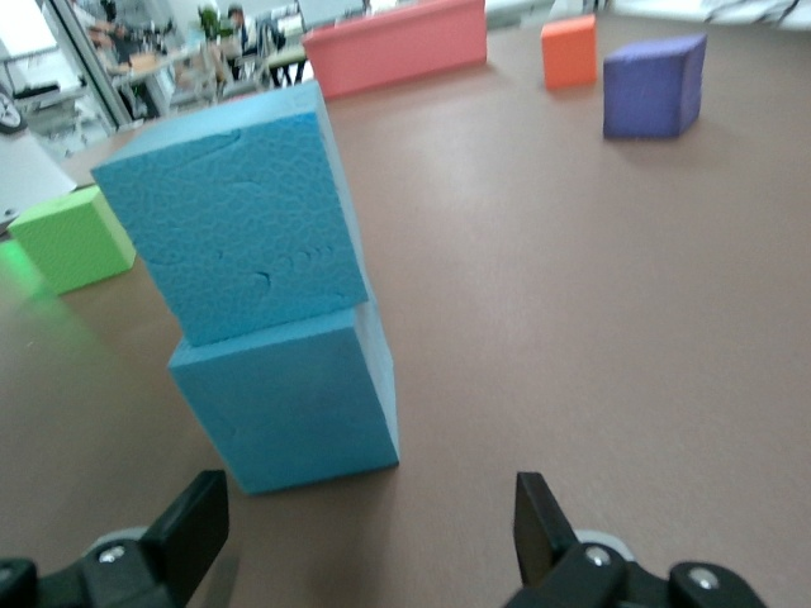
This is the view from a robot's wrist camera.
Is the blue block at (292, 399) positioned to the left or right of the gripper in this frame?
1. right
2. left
2
